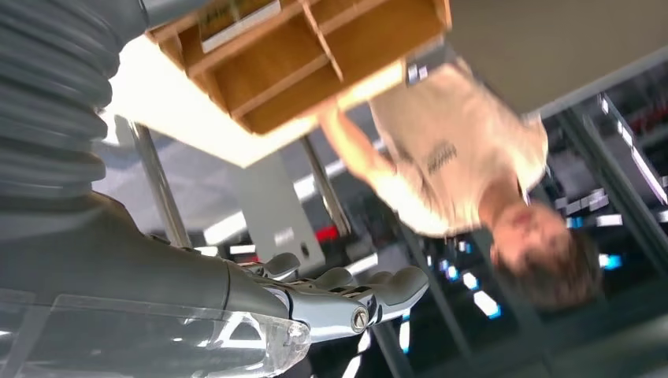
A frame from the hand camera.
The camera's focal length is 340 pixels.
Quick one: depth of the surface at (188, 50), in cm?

24.0 cm.

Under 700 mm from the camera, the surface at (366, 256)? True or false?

False.

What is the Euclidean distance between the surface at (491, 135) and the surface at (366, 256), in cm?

47.6 cm.

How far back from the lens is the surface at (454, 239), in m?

3.385 m.

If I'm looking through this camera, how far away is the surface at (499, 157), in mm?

833 mm.

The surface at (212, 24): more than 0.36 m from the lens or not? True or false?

False.

